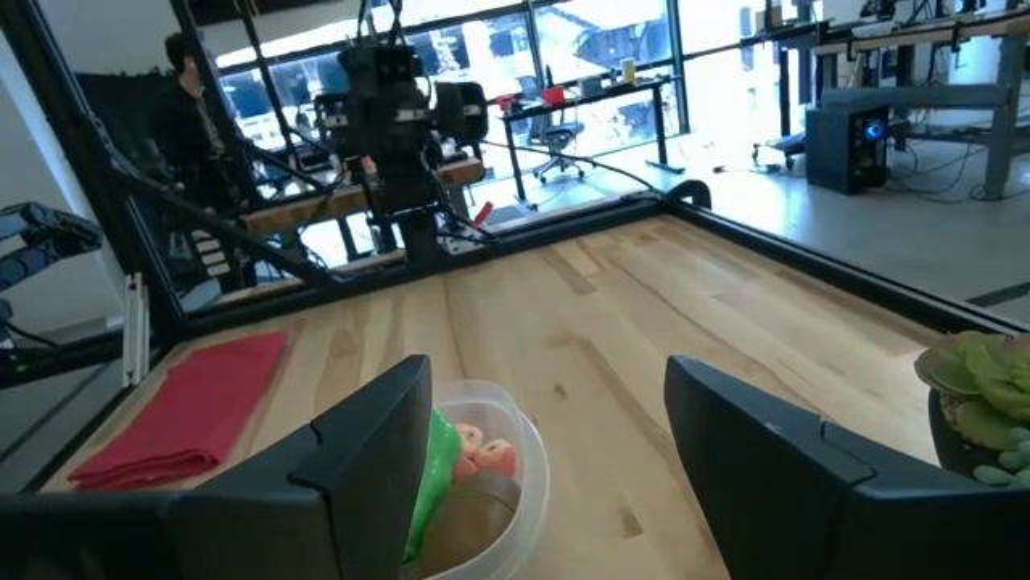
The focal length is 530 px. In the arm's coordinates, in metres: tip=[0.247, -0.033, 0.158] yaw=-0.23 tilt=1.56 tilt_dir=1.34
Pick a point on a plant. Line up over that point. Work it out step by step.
Plant: at (982, 387)
Spot straight below the gripper: below the image
Error right in the image ≈ 0.177 m
Error up in the image ≈ 0.102 m
Image right, in the arm's axes = (cos(yaw), sin(yaw)) = (cos(-0.23), sin(-0.23)) = (0.974, -0.228)
Image up, in the arm's axes = (-sin(yaw), cos(yaw)) = (0.228, 0.974)
Move = error right × image right + error up × image up = 0.177 × (0.974, -0.228) + 0.102 × (0.228, 0.974) = (0.196, 0.059) m
Target = tip + move = (0.247, -0.033) + (0.196, 0.059) = (0.443, 0.026) m
Length of the move = √(0.196² + 0.059²) = 0.205 m
Lined up already (within 0.02 m)? 0.205 ≥ 0.02, so no
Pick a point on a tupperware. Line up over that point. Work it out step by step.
Tupperware: at (531, 468)
Spot straight below the gripper: below the image
Error right in the image ≈ -0.028 m
Error up in the image ≈ 0.137 m
Image right, in the arm's axes = (cos(yaw), sin(yaw)) = (cos(-0.23), sin(-0.23)) = (0.974, -0.228)
Image up, in the arm's axes = (-sin(yaw), cos(yaw)) = (0.228, 0.974)
Move = error right × image right + error up × image up = -0.028 × (0.974, -0.228) + 0.137 × (0.228, 0.974) = (0.004, 0.140) m
Target = tip + move = (0.247, -0.033) + (0.004, 0.140) = (0.251, 0.107) m
Length of the move = √(0.004² + 0.140²) = 0.140 m
Lined up already (within 0.02 m)? 0.140 ≥ 0.02, so no
